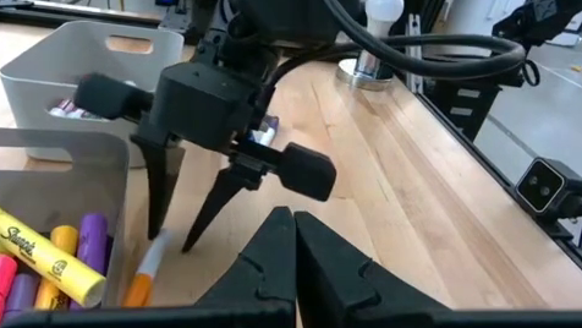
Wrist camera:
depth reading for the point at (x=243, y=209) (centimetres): 37.1
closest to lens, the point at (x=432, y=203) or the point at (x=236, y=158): point at (x=236, y=158)
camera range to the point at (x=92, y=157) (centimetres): 30.2
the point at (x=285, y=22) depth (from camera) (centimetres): 19.8
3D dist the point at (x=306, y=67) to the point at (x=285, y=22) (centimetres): 58.7
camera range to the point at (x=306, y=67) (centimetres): 77.3
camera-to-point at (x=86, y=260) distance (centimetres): 25.0
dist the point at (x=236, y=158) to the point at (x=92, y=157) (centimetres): 12.1
